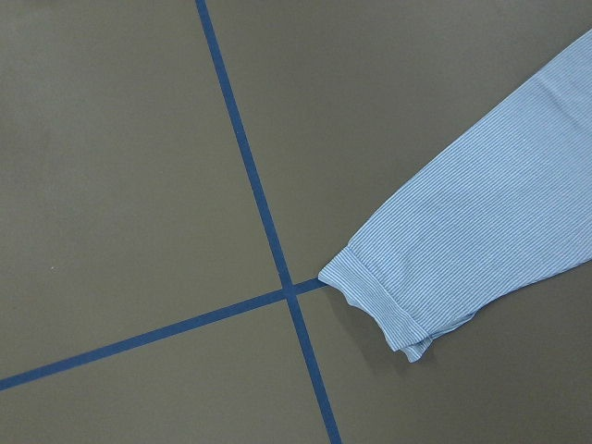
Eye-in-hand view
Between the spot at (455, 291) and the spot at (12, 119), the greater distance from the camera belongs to the spot at (12, 119).
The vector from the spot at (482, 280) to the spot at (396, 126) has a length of 16.6 centimetres.
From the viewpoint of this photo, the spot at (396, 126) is 41.8 centimetres away.
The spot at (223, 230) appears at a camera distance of 41.9 centimetres.
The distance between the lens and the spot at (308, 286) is 40.6 centimetres.
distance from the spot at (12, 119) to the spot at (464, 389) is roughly 52.3 centimetres
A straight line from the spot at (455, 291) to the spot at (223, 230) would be 22.4 centimetres long.
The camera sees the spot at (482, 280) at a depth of 39.2 centimetres.
